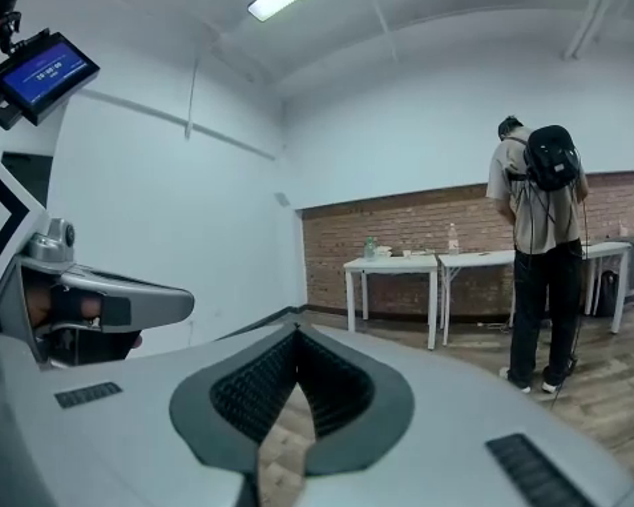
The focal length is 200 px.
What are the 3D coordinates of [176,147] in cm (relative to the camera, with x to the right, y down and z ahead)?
(-121.7, -89.9, 134.6)

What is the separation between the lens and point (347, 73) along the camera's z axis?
2025 mm

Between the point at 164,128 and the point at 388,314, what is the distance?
9.717 ft

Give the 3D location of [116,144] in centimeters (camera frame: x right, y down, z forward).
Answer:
(-147.5, -76.2, 93.0)

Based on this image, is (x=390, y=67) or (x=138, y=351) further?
(x=390, y=67)

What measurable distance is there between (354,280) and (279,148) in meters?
2.010

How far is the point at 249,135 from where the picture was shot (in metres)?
2.030

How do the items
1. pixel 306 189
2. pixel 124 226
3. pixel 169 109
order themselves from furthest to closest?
pixel 306 189 → pixel 169 109 → pixel 124 226

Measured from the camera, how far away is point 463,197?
1792mm

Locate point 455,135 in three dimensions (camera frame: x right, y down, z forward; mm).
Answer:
(1427, -1134, 1629)

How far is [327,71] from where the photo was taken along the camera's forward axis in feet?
6.441

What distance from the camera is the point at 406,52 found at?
1610 mm

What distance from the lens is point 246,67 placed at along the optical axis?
1.787 m

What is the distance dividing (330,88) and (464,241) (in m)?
2.469

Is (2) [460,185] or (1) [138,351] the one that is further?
(2) [460,185]

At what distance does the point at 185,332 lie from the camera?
1.504 m

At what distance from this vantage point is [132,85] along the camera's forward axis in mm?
899

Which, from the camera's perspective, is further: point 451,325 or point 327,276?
point 327,276

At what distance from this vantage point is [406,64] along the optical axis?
5.525ft

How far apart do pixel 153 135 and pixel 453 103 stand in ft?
9.507

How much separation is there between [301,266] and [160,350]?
186.4 cm

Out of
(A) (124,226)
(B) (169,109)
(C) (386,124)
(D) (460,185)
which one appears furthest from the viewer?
(C) (386,124)

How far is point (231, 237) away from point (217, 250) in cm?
21.9
